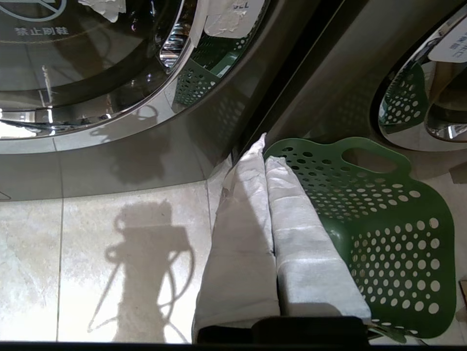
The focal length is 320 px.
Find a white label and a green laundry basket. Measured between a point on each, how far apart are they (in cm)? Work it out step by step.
White label: pixel (226, 20), depth ≈ 30.6 cm
Green laundry basket: pixel (384, 213), depth ≈ 69.5 cm
Gap in the image plane ≈ 40.7 cm
Depth gap = 69.5 − 30.6 = 38.9 cm
Straight-line distance = √(gap in the image plane² + depth gap²) = √(40.7² + 38.9²) = 56.3 cm
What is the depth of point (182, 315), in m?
0.72
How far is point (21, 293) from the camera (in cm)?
65.9
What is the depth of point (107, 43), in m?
0.32
